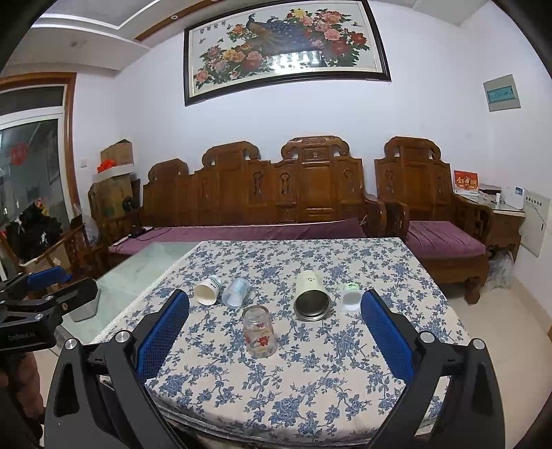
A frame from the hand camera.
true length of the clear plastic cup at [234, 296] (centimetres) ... 9.3
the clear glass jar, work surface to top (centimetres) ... 10.0
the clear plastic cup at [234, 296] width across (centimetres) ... 5.7
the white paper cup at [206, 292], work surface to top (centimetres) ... 6.4
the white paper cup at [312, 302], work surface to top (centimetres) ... 8.9
